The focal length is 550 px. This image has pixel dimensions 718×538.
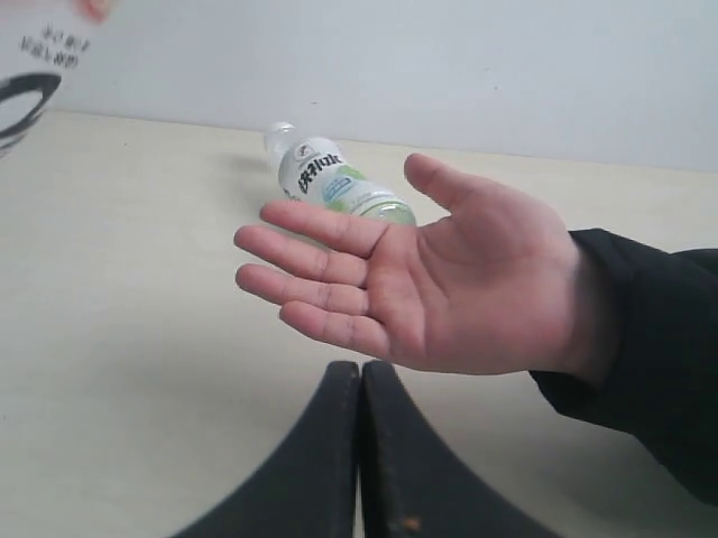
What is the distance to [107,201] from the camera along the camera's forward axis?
0.541 m

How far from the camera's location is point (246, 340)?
39.2 centimetres

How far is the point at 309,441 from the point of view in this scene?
83 millimetres

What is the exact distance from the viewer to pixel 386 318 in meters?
0.239

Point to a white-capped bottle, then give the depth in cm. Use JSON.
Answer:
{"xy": [330, 179], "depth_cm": 42.8}

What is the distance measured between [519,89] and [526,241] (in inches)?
17.84

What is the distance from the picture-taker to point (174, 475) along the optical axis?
304 millimetres

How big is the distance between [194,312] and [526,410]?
0.243m

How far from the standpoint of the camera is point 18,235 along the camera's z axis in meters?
0.484

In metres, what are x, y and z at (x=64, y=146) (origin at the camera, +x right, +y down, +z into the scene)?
(-0.334, -0.115, 0.636)

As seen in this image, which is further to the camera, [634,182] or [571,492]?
[634,182]

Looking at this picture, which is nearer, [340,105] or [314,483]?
[314,483]

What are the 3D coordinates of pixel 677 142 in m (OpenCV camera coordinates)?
(0.370, -0.121, 0.647)

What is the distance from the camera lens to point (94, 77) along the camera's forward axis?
0.683m

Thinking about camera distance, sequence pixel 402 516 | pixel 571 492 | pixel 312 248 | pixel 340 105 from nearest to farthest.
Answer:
1. pixel 402 516
2. pixel 312 248
3. pixel 571 492
4. pixel 340 105

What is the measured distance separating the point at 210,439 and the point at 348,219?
0.517 ft

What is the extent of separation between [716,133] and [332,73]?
1.451 ft

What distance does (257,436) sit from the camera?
32.8 centimetres
